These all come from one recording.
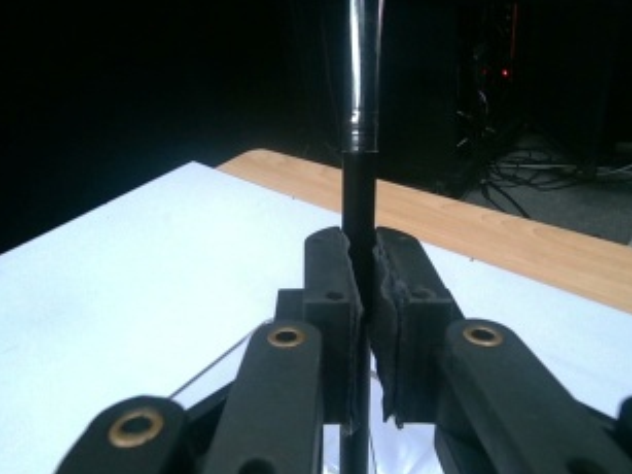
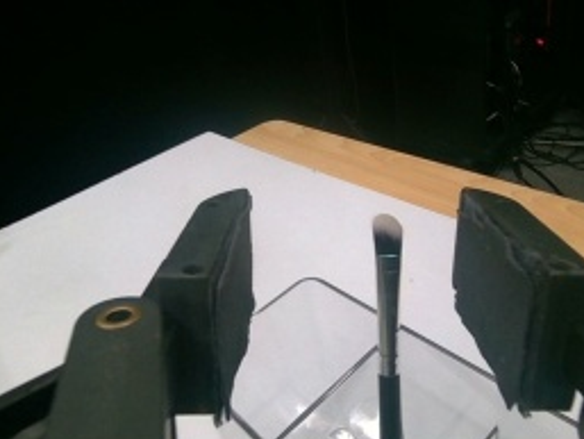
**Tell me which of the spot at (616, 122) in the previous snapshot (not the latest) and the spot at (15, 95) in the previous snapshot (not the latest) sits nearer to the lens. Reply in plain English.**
That's the spot at (15, 95) in the previous snapshot (not the latest).

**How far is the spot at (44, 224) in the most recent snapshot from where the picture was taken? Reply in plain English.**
Depth: 0.503 m.

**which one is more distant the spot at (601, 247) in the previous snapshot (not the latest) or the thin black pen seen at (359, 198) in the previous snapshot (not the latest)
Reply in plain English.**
The spot at (601, 247) in the previous snapshot (not the latest) is the more distant one.

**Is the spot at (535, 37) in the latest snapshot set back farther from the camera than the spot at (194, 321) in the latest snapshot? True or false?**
true

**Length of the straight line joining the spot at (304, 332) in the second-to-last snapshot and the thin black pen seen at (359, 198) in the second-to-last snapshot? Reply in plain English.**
approx 0.030 m

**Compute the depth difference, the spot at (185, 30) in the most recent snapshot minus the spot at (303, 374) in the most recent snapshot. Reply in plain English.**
Depth difference is 0.814 m.

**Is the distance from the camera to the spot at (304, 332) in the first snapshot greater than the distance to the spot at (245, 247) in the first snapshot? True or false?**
false

